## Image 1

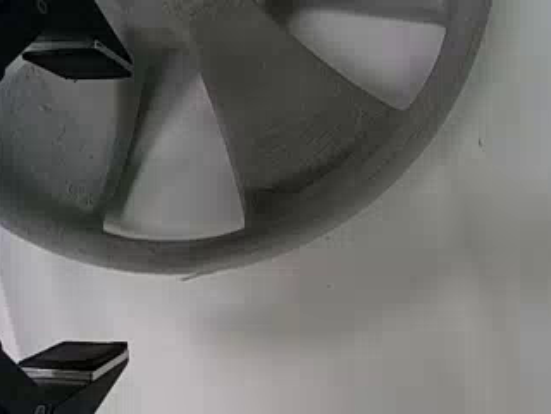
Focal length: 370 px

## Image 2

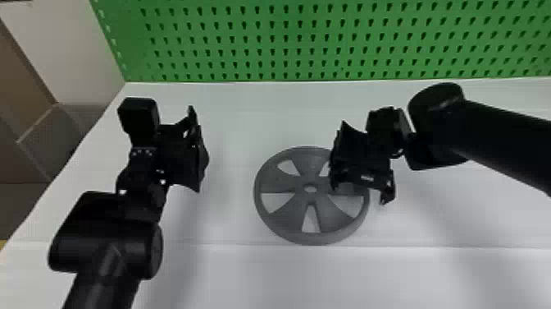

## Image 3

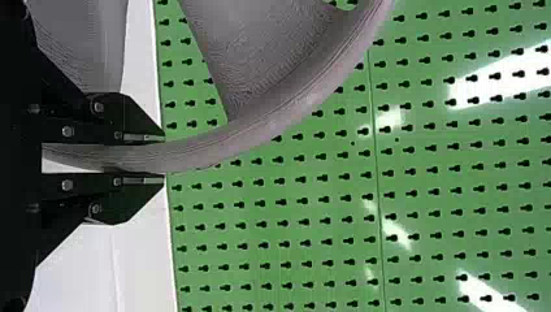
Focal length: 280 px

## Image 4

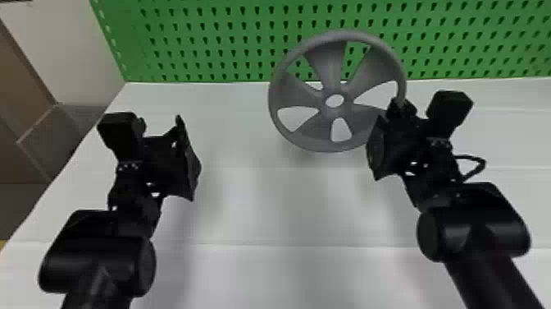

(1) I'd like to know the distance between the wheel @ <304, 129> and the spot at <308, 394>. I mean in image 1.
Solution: A straight line from the wheel @ <304, 129> to the spot at <308, 394> would be 0.140 meters long.
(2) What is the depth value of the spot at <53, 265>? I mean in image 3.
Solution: The z-distance from the camera to the spot at <53, 265> is 0.358 meters.
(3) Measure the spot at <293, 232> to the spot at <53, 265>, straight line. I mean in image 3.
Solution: Measured point to point, the spot at <293, 232> and the spot at <53, 265> are 0.444 meters apart.
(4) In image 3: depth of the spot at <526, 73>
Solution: From the lens, the spot at <526, 73> is about 0.614 meters away.
